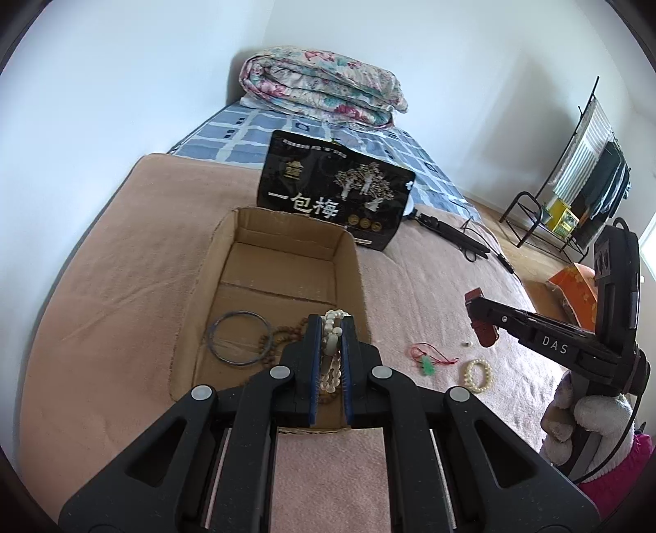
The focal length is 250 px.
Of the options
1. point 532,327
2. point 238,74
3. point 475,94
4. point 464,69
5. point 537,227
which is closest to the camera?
point 532,327

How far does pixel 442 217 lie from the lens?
0.620 m

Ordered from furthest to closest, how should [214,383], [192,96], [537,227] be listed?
[537,227]
[192,96]
[214,383]

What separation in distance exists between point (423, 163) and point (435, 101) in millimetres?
721

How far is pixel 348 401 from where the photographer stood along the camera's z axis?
2.85 inches

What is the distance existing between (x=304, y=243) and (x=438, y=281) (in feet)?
0.840

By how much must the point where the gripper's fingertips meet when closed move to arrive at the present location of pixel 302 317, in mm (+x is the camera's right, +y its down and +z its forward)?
(-32, 35, 169)

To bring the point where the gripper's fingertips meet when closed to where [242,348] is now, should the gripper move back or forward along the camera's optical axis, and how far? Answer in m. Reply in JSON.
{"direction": "forward", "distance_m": 0.116}

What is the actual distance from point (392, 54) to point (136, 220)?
1546 mm

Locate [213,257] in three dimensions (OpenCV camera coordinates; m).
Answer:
(-0.132, -0.002, 0.269)

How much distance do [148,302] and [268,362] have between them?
162mm

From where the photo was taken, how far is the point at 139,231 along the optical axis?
0.303 m

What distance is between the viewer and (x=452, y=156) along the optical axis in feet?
5.278

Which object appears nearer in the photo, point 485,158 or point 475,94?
point 475,94

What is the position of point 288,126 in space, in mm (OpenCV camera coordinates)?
(-145, -478, 818)

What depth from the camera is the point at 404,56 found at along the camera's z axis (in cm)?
110.2

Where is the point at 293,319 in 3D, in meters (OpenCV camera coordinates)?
(-0.042, 0.072, 0.293)

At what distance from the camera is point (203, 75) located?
54.8 cm

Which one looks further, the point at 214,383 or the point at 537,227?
the point at 537,227

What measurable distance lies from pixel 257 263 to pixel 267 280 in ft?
0.103

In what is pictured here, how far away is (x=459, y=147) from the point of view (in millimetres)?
1552

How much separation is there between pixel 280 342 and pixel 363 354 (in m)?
0.193

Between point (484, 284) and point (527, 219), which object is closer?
point (484, 284)

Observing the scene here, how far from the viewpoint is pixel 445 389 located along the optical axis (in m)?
0.281

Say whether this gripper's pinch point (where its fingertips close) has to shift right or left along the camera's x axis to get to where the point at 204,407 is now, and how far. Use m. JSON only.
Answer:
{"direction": "left", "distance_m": 0.036}

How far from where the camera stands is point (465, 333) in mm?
362

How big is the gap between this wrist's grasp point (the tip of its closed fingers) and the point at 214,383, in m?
0.163
